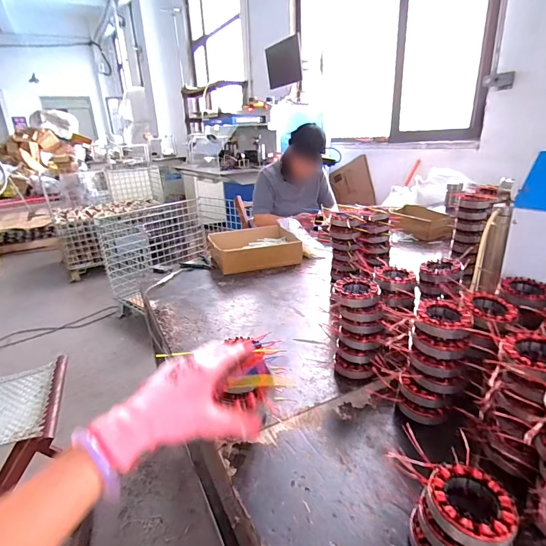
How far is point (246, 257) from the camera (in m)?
1.374
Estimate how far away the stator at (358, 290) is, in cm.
70.1
